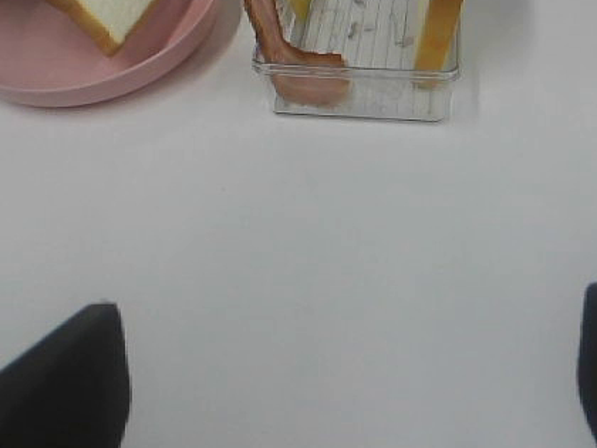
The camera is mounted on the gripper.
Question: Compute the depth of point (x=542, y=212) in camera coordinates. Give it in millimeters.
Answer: 419 mm

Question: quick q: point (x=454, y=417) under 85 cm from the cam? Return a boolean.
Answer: True

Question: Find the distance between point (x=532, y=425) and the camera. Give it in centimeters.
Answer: 35.0 cm

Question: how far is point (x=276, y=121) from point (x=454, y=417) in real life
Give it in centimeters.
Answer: 22.7 cm

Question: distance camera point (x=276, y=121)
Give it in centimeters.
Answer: 48.3 cm

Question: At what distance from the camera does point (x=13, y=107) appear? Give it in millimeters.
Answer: 513 mm

